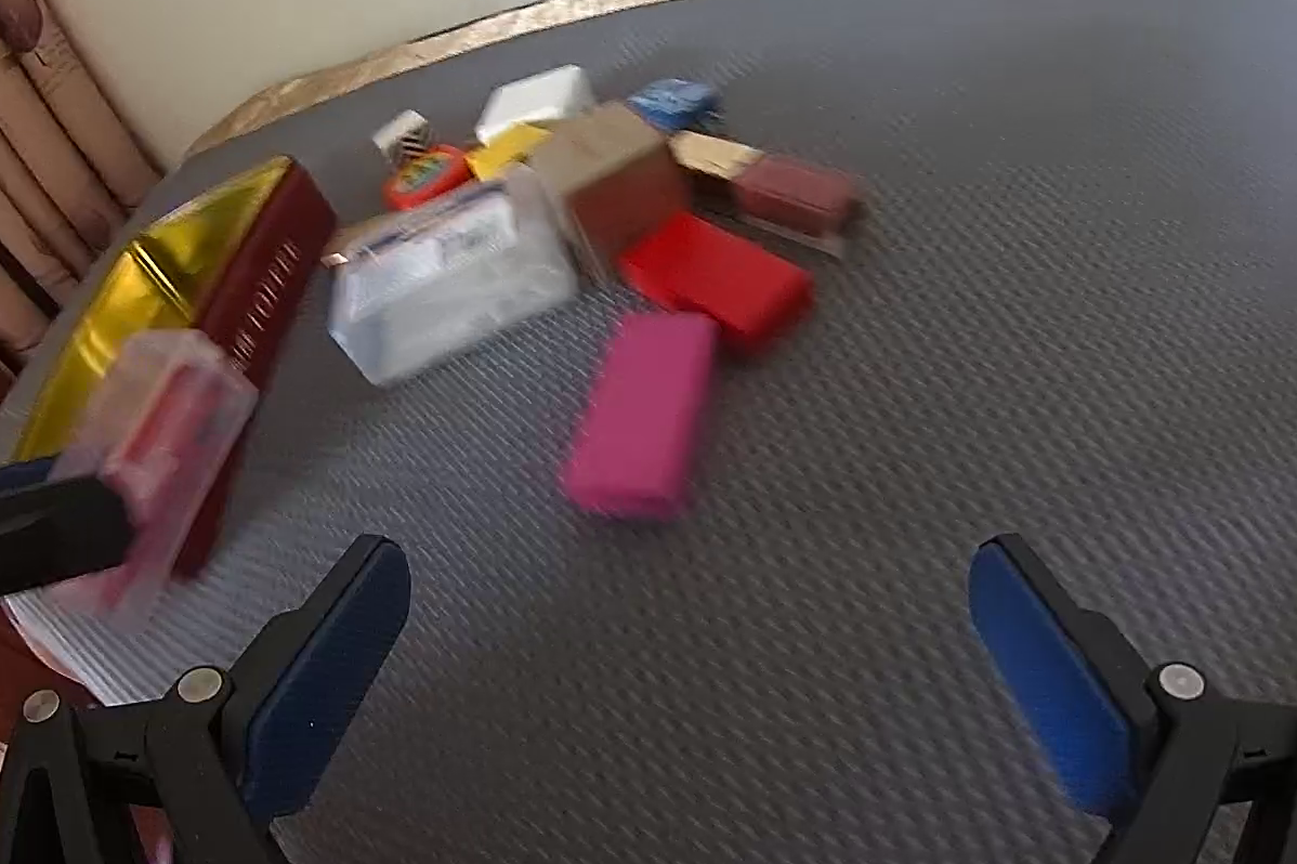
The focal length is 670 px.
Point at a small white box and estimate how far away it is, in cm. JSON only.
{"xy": [545, 97], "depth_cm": 30.1}
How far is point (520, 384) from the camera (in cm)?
22.0
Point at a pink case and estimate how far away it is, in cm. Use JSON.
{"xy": [629, 463], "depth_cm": 18.1}
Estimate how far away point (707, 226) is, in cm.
23.6
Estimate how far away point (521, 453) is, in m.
0.201
